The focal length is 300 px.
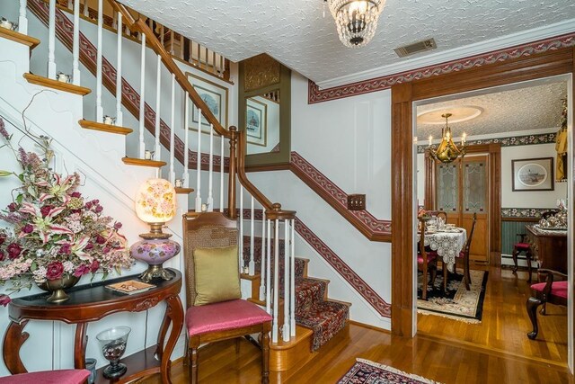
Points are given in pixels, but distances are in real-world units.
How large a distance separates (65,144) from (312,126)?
243 cm

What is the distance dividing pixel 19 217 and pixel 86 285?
0.58m

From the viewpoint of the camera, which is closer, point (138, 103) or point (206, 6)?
point (206, 6)

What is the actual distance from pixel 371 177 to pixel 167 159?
7.47 ft

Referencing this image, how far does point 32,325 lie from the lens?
1668 mm

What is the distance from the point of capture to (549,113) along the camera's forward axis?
186 inches

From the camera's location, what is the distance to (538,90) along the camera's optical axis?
3746 mm

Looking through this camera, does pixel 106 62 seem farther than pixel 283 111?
No

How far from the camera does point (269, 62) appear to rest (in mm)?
3811

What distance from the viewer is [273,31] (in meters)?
2.35

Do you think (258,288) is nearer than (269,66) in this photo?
Yes

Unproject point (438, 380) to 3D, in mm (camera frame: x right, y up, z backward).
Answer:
(1090, -1359, -2129)

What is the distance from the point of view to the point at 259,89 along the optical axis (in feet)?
12.9

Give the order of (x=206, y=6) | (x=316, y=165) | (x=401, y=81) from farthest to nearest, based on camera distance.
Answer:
(x=316, y=165) > (x=401, y=81) > (x=206, y=6)

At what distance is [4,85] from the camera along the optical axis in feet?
5.04

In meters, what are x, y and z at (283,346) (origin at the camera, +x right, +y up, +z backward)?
(-0.03, -1.17, -2.24)

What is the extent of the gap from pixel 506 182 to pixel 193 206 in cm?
612

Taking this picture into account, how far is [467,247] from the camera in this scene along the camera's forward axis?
4.40 metres

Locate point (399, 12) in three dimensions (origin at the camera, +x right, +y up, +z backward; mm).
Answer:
(786, 1262, -2076)

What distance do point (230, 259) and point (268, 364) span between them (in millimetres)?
787

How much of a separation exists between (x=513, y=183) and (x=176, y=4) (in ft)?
21.9

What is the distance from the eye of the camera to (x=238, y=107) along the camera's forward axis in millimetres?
4113

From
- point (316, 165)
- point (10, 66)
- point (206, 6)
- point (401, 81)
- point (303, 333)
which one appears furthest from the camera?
point (316, 165)
